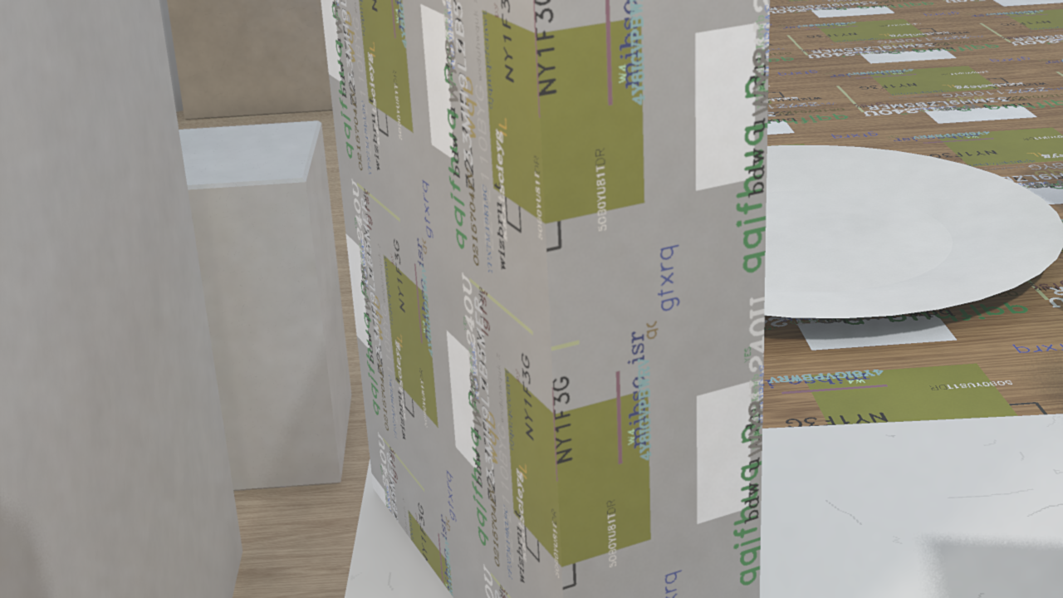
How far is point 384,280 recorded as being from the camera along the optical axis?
1.631 feet

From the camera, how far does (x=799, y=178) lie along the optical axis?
874 mm

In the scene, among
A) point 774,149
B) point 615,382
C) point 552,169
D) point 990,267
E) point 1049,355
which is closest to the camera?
point 552,169

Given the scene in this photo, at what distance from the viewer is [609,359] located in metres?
0.381

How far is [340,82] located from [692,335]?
172 mm

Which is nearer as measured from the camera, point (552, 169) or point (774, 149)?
point (552, 169)

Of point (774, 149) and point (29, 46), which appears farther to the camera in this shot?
point (29, 46)

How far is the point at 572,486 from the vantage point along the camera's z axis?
39.0cm

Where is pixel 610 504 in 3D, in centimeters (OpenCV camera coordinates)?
(2.2, 5.7, 39.8)

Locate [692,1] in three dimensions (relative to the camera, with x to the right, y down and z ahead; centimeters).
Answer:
(3.9, -7.3, 35.4)

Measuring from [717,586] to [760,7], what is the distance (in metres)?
0.171

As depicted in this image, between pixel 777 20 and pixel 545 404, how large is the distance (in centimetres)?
97.7

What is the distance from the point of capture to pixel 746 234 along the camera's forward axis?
0.386m

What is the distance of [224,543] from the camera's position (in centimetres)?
155.8

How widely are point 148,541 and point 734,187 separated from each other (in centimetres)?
94.9

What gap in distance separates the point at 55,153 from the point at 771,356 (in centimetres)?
58.7

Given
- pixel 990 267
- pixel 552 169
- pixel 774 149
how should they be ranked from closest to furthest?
1. pixel 552 169
2. pixel 990 267
3. pixel 774 149

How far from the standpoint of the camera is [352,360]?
211.9cm

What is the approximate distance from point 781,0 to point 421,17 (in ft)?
3.346

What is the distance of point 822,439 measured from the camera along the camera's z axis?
1.942 feet

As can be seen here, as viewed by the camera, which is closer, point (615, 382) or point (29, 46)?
point (615, 382)

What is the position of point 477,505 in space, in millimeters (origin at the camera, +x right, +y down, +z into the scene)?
(-17, 65, 455)

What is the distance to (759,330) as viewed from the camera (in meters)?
0.400
